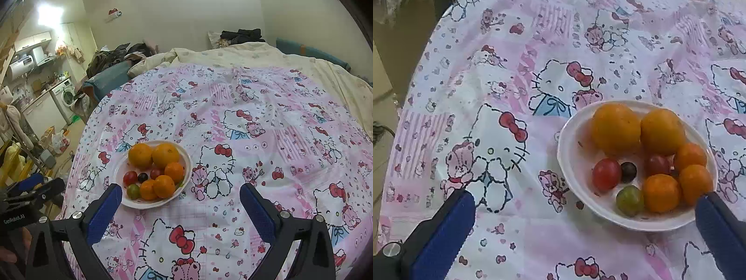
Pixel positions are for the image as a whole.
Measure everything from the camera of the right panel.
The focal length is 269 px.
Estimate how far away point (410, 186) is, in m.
0.276
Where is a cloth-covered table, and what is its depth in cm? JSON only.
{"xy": [626, 46], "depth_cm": 48.1}
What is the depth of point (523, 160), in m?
0.284
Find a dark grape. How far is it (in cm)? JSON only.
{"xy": [628, 171], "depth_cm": 30.3}
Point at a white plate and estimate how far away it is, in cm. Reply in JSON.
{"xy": [574, 162], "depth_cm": 30.5}
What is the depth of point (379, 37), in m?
0.655
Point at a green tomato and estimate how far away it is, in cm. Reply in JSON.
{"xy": [629, 201], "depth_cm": 26.2}
